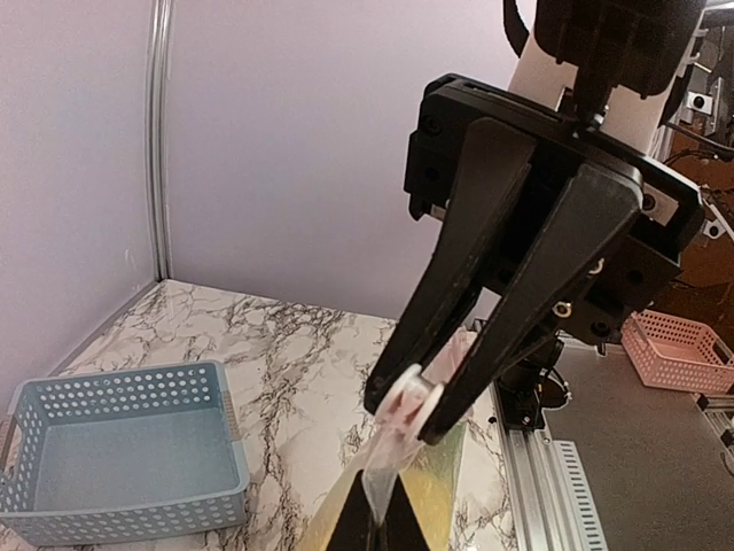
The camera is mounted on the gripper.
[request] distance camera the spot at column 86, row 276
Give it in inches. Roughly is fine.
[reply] 23
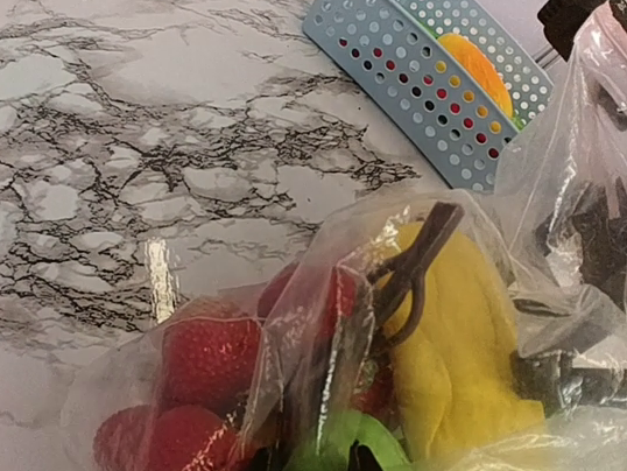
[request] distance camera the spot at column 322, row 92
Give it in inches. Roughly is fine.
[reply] 12
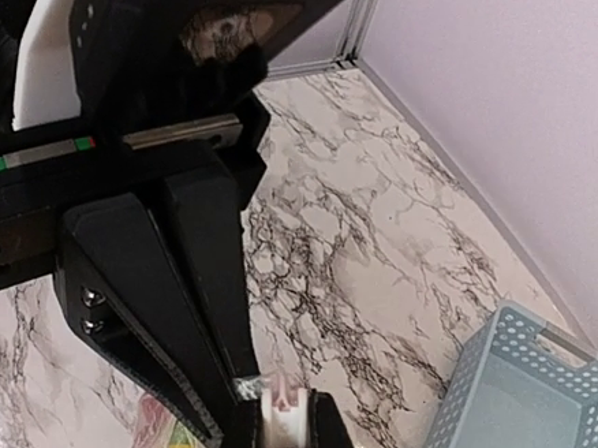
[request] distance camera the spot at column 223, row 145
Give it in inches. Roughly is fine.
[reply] 6
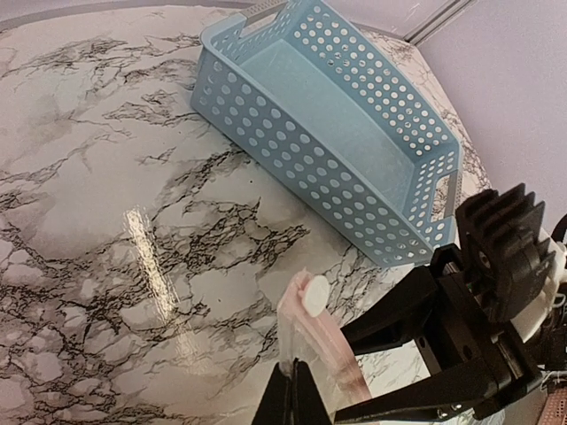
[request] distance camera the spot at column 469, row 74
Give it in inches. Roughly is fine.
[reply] 23
